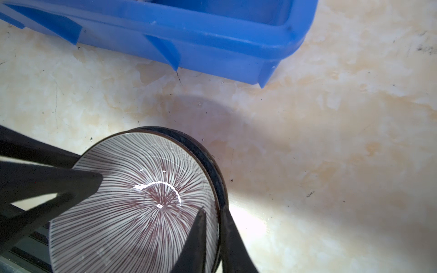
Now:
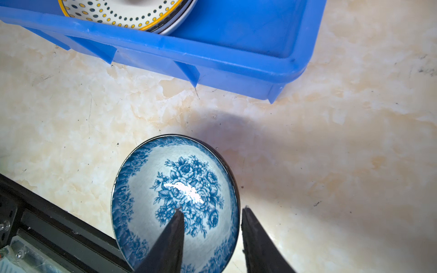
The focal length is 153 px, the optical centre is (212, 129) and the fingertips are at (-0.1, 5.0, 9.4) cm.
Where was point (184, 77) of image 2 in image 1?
[163, 59]
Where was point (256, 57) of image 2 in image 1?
[245, 26]
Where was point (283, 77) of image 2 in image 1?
[277, 50]
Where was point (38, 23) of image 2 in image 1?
out of view
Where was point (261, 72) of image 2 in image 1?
[250, 45]
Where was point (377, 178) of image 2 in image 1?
[372, 164]
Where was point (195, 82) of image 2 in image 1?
[176, 64]
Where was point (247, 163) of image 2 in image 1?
[236, 154]
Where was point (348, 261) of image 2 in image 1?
[341, 251]
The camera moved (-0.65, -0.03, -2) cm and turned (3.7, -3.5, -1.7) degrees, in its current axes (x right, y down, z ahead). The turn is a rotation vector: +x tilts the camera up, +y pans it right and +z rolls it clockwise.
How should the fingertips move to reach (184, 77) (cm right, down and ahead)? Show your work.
Match in image 1: (163, 59)
Lens distortion: small
With the camera's turn undone = (163, 59) rotated by (-3.7, 3.5, 1.7) degrees = (176, 70)
Parallax in x = 176 - 184 = -8 px, too small to triangulate
Depth by eye ≈ 20.4 cm
Right of the camera ≈ -3.6 cm
Down from the camera ≈ -6.5 cm
From the fingertips = (right, down, depth) - fingertips = (-3.6, -6.5, 20.4) - (-0.1, 5.0, 9.4) = (-3.5, -11.5, 11.0) cm
Between the fingers? no
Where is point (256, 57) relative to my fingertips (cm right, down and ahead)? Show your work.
Match in image 1: (245, 26)
Lens distortion: small
With the camera's turn undone = (245, 26) rotated by (-3.7, 3.5, 1.7) degrees = (256, 39)
Parallax in y = 39 - 57 = -18 px
Pixels from centre = 39 - 129 = -90 px
Depth = (focal length × move down - pixels from centre × move ahead) / parallax = (153 × (-0.03) - (-90) × (-2)) / (-18) = (-4.59 - 180) / (-18) = -184.59 / (-18) = 10.3 cm
Right of the camera ≈ 3.0 cm
Down from the camera ≈ -4.5 cm
From the fingertips = (right, down, depth) - fingertips = (3.0, -4.5, 10.3) - (-0.1, 5.0, 9.4) = (3.1, -9.5, 0.9) cm
Between the fingers? no
